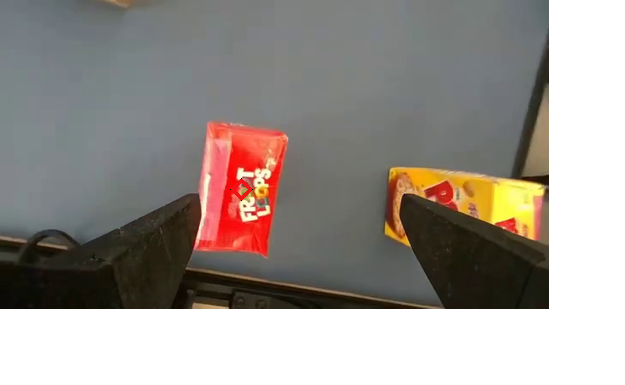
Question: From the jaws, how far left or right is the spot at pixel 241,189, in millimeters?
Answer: left by 29

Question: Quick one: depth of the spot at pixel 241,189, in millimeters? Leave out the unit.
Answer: 151

